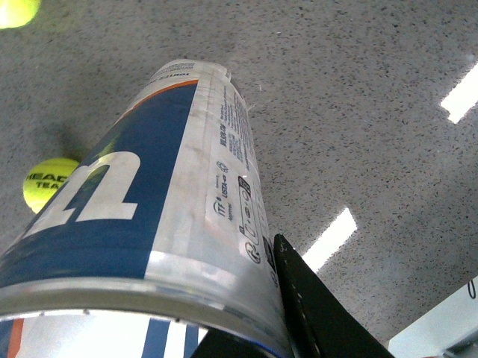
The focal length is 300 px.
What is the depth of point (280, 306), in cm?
7.2
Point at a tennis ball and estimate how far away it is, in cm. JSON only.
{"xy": [48, 175], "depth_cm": 29.2}
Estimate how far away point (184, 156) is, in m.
0.083
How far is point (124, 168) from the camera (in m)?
0.078
